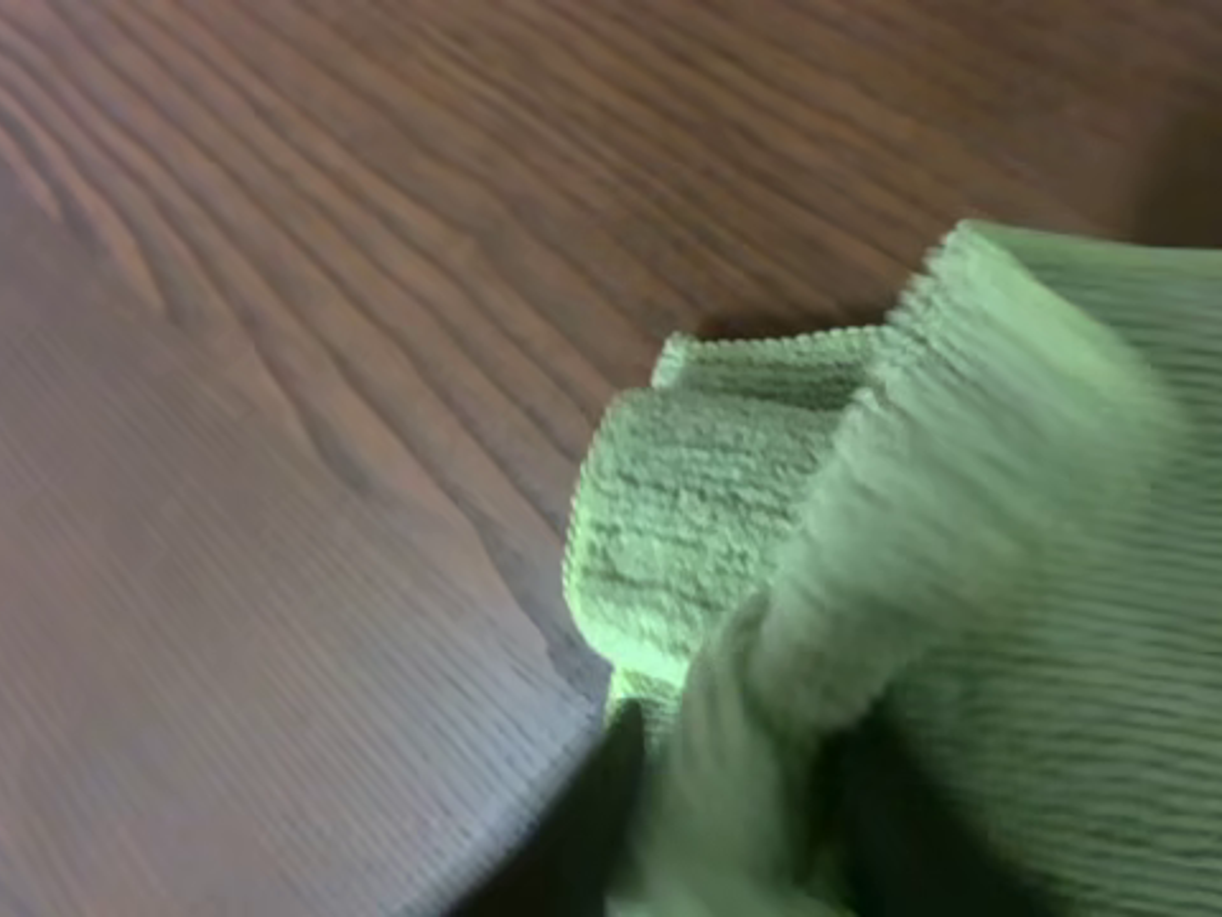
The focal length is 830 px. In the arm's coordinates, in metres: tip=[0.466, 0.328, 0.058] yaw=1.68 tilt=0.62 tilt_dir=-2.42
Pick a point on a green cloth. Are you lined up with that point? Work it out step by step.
Green cloth: at (1220, 678)
Going straight down, the gripper lands at: (734, 758)
Gap right in the image ≈ 0.054 m
Gap up in the image ≈ 0.006 m
Image right, in the arm's axes = (cos(yaw), sin(yaw)) = (cos(1.68), sin(1.68)) = (-0.109, 0.994)
Image up, in the arm's axes = (-sin(yaw), cos(yaw)) = (-0.994, -0.109)
Move = gap right * image right + gap up * image up = 0.054 * (-0.109, 0.994) + 0.006 * (-0.994, -0.109) = (-0.012, 0.053) m
Target = tip + move = (0.466, 0.328) + (-0.012, 0.053) = (0.454, 0.381) m
Distance to move = sqrt((-0.012)^2 + 0.053^2) = 0.054 m
Lined up (within 0.02 m)? 0.054 >= 0.02, so no
